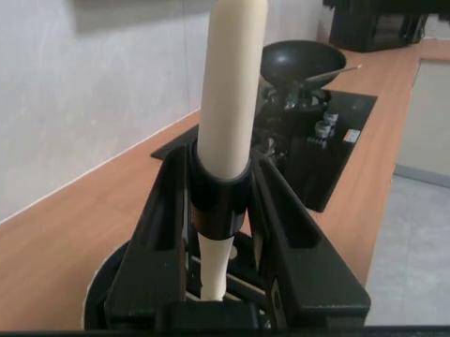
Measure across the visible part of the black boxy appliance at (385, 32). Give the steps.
Physical size ≈ 52.7 cm
Endpoints: (331, 28), (423, 36)
Size in the image = √((423 − 331)² + (36 − 28)²) = 92 px
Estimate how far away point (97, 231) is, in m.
0.545
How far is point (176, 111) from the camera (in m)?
0.988
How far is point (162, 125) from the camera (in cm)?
94.5
